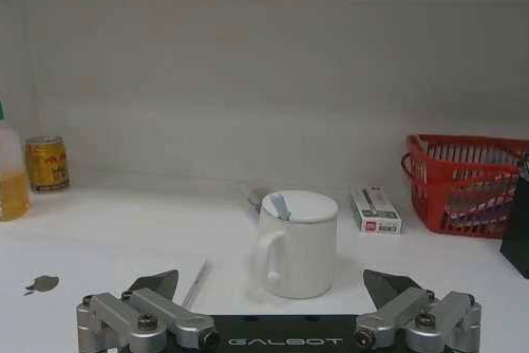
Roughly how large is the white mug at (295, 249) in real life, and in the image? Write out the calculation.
True size ≈ 12.0 cm
Opposite edges: (291, 298), (302, 191)
Size in the image = √((302 − 291)² + (298 − 191)²) = 108 px
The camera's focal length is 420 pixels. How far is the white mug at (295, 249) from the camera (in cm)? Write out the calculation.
Distance = focal length × true size / size in the image = 420 × 12.0 / 108 = 46.7 cm
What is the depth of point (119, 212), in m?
0.661
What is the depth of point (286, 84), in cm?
74.1
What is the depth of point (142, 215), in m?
0.654
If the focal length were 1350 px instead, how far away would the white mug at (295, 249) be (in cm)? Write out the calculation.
Distance = focal length × true size / size in the image = 1350 × 12.0 / 108 = 150.0 cm
